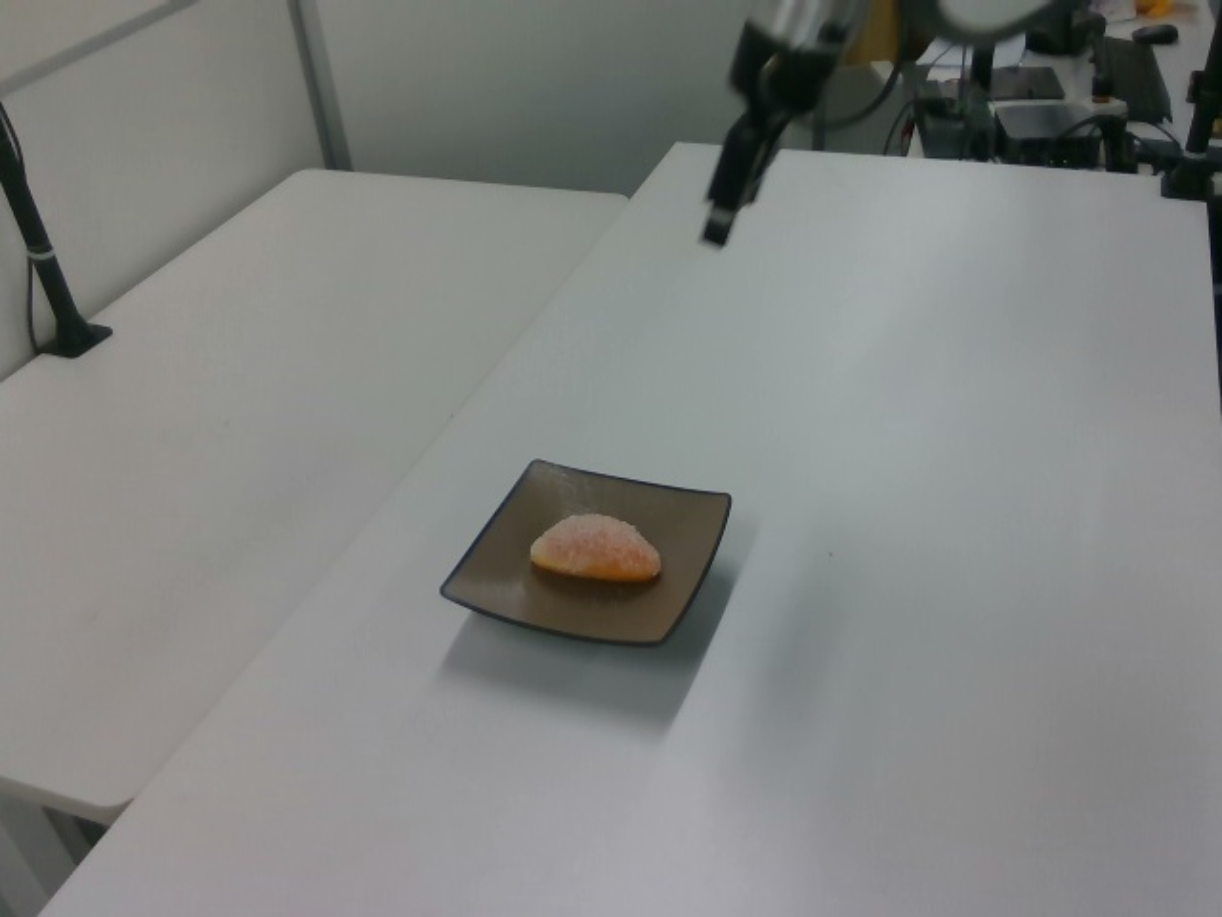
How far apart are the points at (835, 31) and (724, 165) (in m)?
0.121
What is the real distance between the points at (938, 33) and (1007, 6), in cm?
4.9
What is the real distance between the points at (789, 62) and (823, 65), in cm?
2.8
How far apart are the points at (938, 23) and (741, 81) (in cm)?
17.4
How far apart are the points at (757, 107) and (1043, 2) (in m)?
0.221
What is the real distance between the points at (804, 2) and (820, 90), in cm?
7.7
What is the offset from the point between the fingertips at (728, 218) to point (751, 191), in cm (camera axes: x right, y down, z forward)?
2.2, -2.8, 2.6
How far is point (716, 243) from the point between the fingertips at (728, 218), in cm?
4.9
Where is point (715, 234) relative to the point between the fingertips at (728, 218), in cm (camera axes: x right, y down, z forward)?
-1.5, 2.2, -4.8
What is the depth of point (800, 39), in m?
0.830
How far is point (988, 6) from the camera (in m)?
0.716
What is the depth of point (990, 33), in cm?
73.6
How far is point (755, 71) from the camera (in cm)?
86.2
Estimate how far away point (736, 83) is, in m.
0.880
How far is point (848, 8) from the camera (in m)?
0.820
